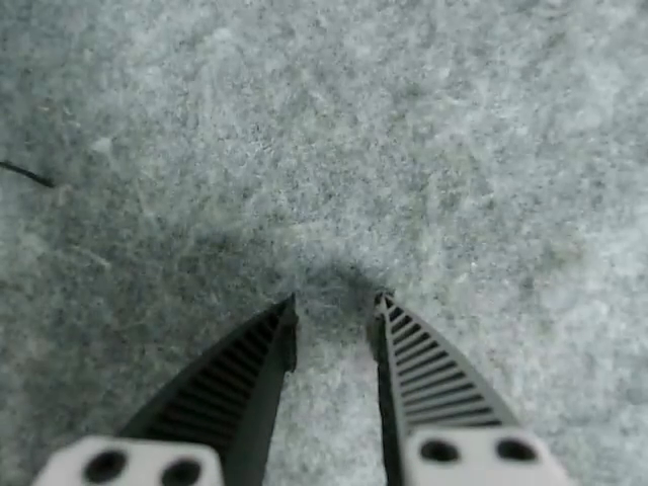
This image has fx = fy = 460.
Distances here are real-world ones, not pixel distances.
- the point at (x=335, y=93) / the point at (x=589, y=464) distance: 131 millimeters
- the point at (x=55, y=145) depth from viewpoint: 138 millimeters
- proximity winner the point at (x=189, y=462) vs the point at (x=335, y=93): The point at (x=189, y=462)
- the point at (x=589, y=464) distance to camera: 131 millimeters
- the point at (x=134, y=154) depth: 138 millimeters
